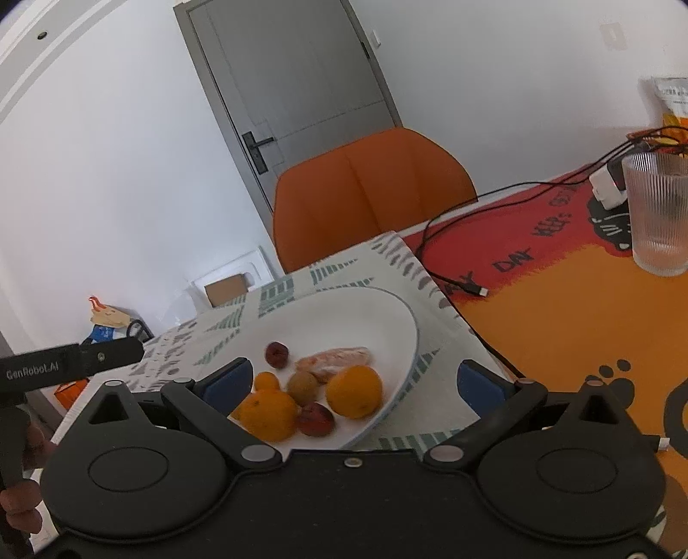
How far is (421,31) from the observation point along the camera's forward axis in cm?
87.0

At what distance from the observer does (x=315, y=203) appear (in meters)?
0.711

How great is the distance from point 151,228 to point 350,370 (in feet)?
5.786

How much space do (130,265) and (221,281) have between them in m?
0.612

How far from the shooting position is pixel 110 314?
1.520 m

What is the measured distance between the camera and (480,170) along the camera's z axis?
105.0 cm

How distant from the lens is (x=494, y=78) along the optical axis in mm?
696

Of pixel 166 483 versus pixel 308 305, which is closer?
pixel 166 483

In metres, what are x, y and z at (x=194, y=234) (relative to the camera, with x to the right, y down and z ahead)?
(-0.861, -0.270, 1.578)

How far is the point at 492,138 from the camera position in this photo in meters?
0.873

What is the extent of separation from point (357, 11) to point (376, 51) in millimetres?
263

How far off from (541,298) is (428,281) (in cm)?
11.0

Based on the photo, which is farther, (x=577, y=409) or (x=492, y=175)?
(x=492, y=175)

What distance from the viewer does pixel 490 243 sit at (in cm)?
37.0

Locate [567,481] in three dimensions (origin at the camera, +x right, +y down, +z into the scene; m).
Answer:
(0.039, 0.036, 0.040)

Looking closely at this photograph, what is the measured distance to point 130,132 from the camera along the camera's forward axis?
1.287 m

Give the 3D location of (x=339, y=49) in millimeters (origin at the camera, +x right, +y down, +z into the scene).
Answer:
(-73, -1216, 1337)

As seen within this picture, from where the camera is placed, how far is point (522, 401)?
7.4cm

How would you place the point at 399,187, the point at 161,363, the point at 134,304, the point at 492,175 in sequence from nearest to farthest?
the point at 161,363
the point at 399,187
the point at 492,175
the point at 134,304

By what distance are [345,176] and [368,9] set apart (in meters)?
1.099

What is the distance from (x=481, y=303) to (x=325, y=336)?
0.485ft

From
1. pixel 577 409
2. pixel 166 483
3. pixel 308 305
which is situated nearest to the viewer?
pixel 166 483

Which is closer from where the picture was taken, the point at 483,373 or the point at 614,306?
the point at 483,373
